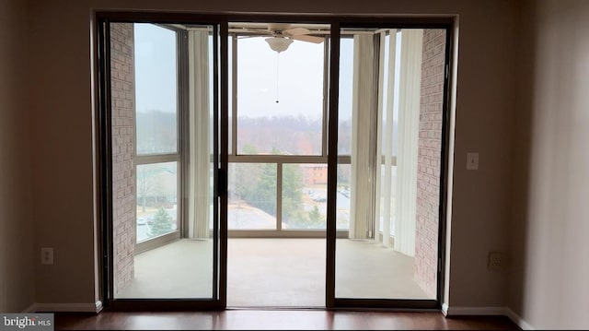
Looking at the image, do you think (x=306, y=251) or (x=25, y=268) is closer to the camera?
(x=25, y=268)

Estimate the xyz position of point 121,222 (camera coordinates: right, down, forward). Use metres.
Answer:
(-1.29, 0.43, 3.14)

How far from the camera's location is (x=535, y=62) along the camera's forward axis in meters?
2.78

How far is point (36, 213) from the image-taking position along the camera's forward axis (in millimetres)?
2982

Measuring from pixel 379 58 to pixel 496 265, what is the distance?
1.79 m

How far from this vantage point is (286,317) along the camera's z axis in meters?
3.04

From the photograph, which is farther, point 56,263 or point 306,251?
point 306,251

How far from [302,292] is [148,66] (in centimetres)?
217

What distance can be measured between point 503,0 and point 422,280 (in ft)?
7.05

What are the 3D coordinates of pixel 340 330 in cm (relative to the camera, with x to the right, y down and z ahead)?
(31, 111, 283)

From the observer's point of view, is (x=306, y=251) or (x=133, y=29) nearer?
(x=133, y=29)

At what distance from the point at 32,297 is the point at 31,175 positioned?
2.86 feet

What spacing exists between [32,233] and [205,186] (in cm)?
125

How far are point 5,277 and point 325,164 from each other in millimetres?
3720

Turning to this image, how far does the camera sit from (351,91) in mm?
3148

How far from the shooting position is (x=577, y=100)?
2.39 m

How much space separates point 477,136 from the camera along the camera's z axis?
2986 mm

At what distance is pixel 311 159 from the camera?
18.2 ft

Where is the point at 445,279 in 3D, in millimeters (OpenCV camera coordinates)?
(1120, 844, 3111)

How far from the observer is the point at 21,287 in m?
2.89

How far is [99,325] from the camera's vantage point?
111 inches
